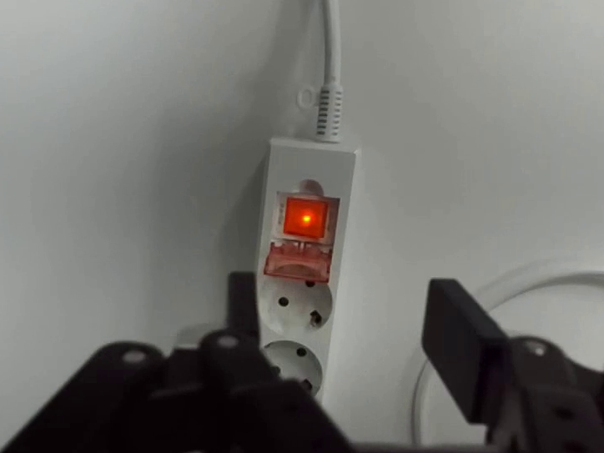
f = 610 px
Operator: What depth would a depth sensor at the camera report for the sockets located at (295, 309), in cm? Return JSON.
Robot: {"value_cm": 32.6}
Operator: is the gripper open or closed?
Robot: the gripper is open, with a gap between its fingers.
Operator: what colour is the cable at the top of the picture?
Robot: white
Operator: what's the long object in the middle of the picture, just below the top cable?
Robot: a power strip
